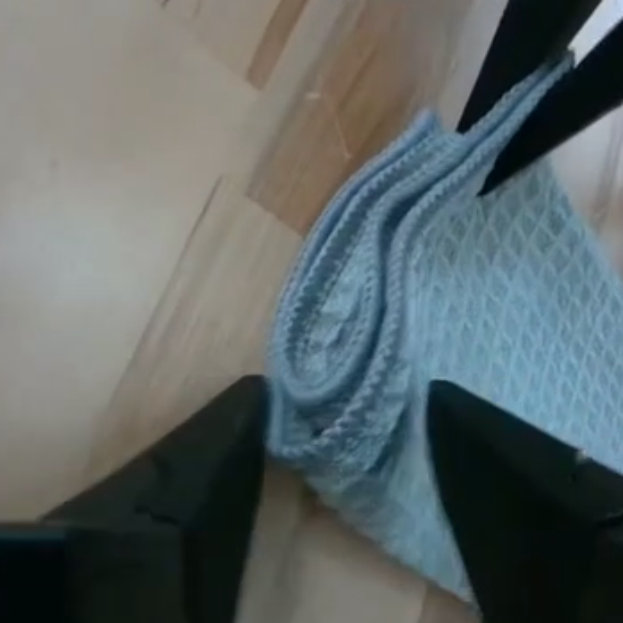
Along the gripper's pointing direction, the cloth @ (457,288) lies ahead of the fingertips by 2.8 centimetres.
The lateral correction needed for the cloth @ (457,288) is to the right.
